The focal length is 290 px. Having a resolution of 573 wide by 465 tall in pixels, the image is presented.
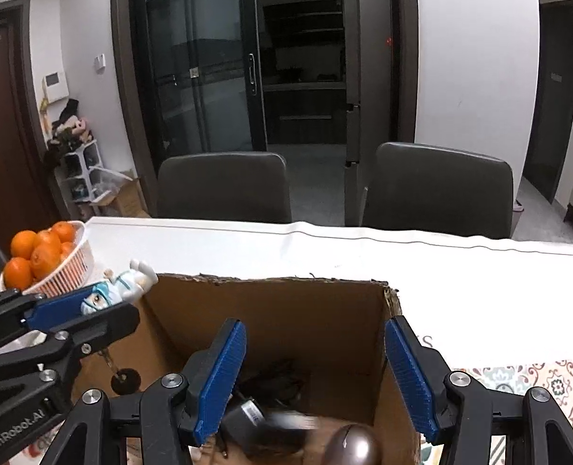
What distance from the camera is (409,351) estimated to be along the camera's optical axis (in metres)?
0.086

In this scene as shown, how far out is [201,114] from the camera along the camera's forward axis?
1481mm

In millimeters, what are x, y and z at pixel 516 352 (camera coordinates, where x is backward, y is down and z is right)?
(-271, 156, 298)

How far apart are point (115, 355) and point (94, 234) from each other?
1.904 feet

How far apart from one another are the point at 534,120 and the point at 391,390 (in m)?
3.649

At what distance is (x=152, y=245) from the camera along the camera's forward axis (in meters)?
0.575

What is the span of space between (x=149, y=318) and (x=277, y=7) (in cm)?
345.9

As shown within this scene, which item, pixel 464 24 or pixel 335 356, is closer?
pixel 335 356

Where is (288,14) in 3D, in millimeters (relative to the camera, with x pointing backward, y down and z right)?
(-2581, -2419, -47)

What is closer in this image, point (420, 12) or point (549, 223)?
point (420, 12)

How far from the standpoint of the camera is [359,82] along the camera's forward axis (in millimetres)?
1320

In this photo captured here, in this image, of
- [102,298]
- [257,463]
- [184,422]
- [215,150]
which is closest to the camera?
[184,422]

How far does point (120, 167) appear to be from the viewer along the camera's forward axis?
165.8cm

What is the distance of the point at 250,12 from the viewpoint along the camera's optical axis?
3.609ft

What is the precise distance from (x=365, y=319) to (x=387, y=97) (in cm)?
138.0

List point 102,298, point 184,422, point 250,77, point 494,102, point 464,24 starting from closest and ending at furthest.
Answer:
point 184,422
point 102,298
point 464,24
point 494,102
point 250,77

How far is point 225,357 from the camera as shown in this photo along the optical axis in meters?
0.094

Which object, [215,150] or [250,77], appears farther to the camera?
[215,150]

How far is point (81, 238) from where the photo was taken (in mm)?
483

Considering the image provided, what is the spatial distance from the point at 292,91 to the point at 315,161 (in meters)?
0.923

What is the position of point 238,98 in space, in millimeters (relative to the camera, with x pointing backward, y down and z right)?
(-1383, -690, -256)

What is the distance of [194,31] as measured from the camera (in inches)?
47.88

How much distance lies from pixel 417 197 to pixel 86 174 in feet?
6.032
